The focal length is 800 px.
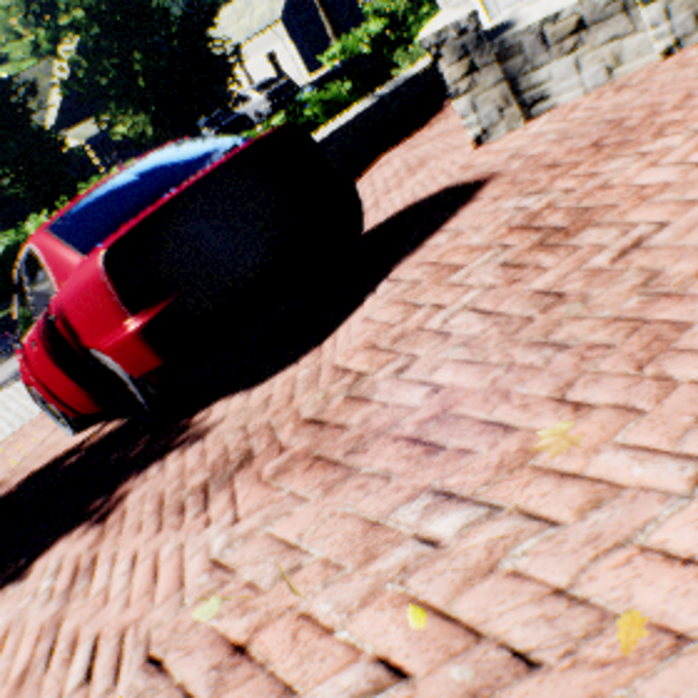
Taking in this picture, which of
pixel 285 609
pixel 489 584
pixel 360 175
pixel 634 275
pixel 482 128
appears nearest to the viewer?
pixel 489 584

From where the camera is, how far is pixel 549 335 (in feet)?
10.1

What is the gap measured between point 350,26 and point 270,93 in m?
15.2

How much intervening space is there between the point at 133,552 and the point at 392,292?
6.10ft

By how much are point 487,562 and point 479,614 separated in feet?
0.59

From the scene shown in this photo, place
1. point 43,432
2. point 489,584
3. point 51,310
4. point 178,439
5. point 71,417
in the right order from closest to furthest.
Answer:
point 489,584 → point 178,439 → point 51,310 → point 71,417 → point 43,432

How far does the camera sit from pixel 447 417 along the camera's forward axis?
2.95 meters

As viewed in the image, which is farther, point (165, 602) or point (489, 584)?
point (165, 602)

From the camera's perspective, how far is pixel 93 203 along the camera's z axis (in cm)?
522

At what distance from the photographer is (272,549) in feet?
9.17

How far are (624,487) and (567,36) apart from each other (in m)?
4.19

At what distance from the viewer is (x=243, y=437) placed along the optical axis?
12.7 feet

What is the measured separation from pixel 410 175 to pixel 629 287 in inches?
189

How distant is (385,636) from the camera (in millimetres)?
2171

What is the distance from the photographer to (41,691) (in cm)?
296

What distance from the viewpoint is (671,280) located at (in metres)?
2.95

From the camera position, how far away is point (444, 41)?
18.3 ft

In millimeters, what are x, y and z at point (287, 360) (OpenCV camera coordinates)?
(-365, 59, 4639)

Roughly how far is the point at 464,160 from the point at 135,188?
237 centimetres

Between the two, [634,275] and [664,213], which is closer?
[634,275]

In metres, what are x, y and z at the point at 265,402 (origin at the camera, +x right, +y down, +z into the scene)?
(-0.44, 0.27, 4.13)

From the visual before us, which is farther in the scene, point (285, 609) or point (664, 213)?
point (664, 213)

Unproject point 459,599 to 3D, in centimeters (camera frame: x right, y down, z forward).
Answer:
(29, 66, 215)
